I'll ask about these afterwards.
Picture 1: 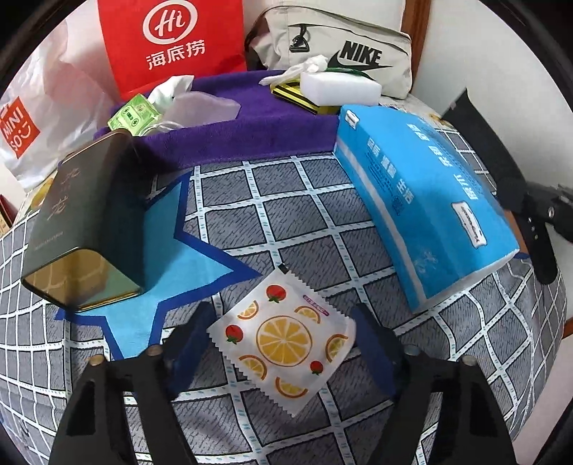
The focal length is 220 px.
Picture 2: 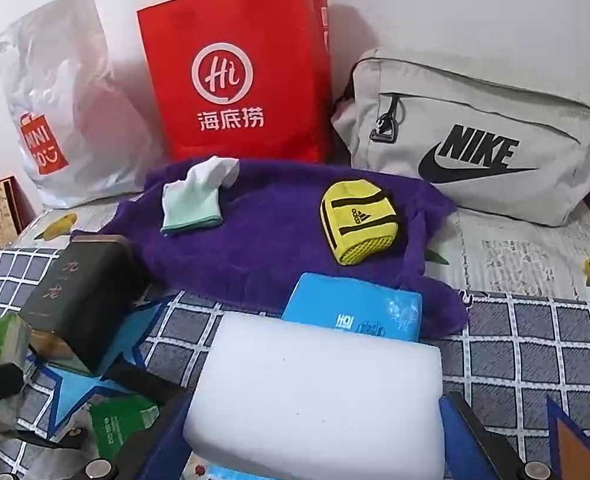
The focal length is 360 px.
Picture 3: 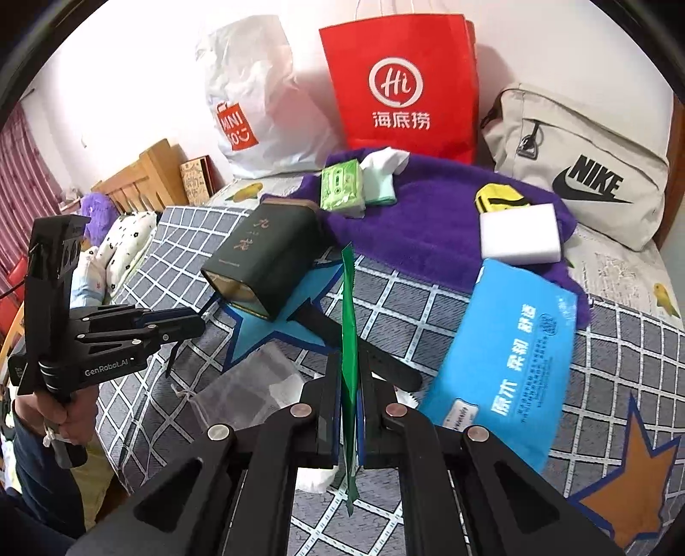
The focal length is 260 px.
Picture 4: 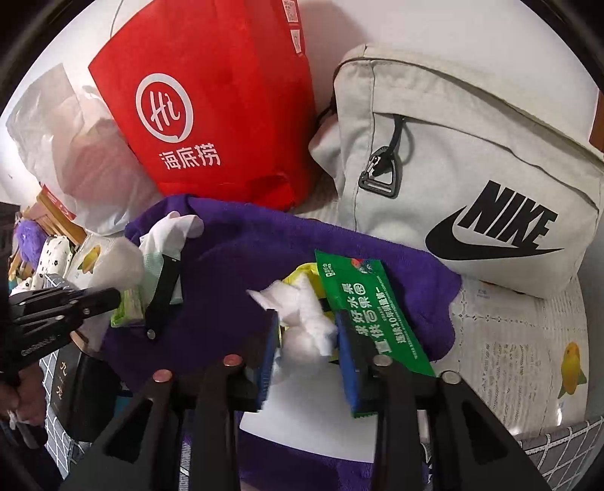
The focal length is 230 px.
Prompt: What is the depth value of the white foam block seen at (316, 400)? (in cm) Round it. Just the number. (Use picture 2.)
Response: 10

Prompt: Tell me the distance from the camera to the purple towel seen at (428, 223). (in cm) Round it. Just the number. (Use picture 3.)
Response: 30

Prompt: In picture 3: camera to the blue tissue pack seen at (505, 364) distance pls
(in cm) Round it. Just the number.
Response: 13

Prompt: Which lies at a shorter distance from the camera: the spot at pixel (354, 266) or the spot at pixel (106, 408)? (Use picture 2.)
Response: spot at pixel (106, 408)

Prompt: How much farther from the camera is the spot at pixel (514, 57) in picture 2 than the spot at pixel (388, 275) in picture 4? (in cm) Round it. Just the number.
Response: 27

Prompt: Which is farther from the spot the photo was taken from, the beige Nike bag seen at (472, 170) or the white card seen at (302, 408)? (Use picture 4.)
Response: beige Nike bag

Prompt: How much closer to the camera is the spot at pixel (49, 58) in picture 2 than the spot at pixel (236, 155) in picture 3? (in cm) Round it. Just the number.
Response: 7

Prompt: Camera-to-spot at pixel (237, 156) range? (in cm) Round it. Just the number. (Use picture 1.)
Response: 18

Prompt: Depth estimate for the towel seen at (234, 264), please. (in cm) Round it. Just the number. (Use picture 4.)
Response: 23

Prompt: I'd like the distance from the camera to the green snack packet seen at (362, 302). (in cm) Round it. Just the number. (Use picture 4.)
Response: 14

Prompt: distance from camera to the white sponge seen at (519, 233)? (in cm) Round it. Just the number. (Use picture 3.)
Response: 20

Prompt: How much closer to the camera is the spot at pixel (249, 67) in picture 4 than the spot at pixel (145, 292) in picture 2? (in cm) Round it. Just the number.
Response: 22

